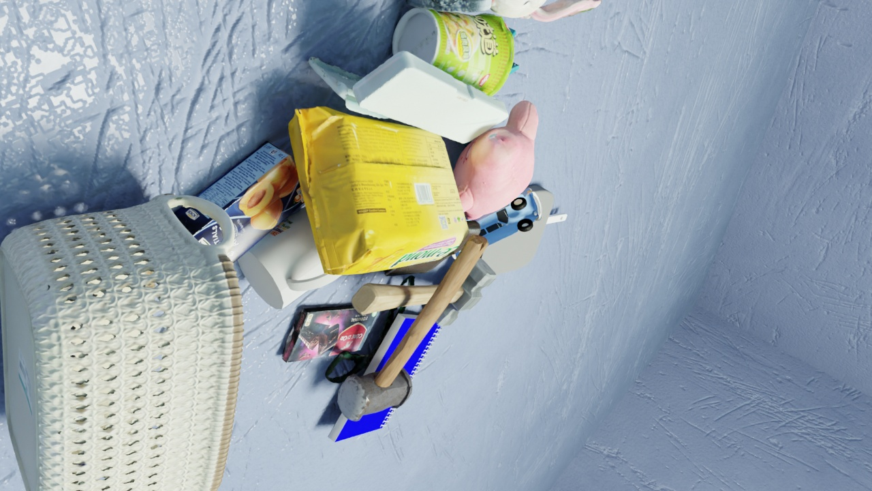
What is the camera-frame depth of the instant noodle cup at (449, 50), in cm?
68.2
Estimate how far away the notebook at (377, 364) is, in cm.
97.9
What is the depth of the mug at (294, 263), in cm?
64.5
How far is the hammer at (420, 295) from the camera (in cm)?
87.0
